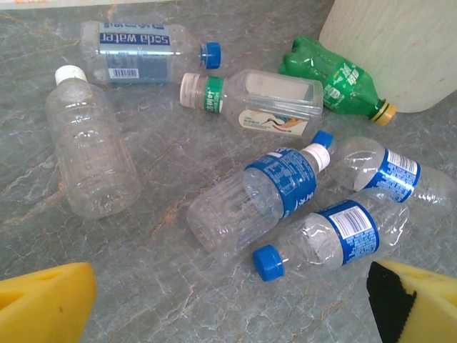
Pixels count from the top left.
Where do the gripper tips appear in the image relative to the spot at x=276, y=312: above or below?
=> above
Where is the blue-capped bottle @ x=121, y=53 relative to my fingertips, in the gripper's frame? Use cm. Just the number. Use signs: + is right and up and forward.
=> [-11.9, 5.6, 26.2]
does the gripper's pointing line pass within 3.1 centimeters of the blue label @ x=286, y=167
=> nope
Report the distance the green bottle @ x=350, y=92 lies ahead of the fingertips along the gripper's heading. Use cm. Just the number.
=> 29.3
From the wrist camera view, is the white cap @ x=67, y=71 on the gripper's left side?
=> yep
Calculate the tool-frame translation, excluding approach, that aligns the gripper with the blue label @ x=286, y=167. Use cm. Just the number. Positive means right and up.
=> [5.4, -3.8]
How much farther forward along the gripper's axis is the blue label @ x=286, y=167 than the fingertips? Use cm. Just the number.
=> 17.0
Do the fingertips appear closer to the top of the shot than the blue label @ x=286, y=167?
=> nope
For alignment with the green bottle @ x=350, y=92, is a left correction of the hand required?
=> nope
